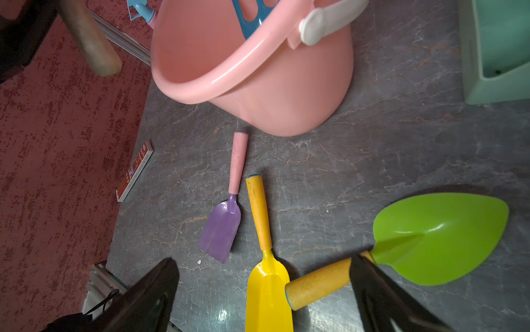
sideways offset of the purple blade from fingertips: Left by 8.0 centimeters
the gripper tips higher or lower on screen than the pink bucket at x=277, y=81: Lower
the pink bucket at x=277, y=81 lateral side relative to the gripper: Right
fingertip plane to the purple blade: 16.7 centimeters
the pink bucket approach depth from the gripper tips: 11.5 centimeters
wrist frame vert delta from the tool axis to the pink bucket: Up by 7.4 centimeters
